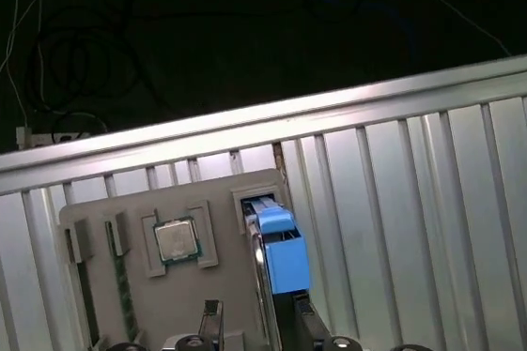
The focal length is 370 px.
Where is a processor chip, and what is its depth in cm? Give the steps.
Pixel: (176, 236)
Edges: (172, 221), (181, 260)
Size in pixels = sqrt((181 - 172)^2 + (260 - 221)^2) = 40 px
Real size: about 3.6 cm
Distance = focal length * real size / size in pixels = 370 * 3.6 / 40 = 33.3 cm
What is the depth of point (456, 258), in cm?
34.9
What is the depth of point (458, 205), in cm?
34.8
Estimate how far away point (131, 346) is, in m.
0.107
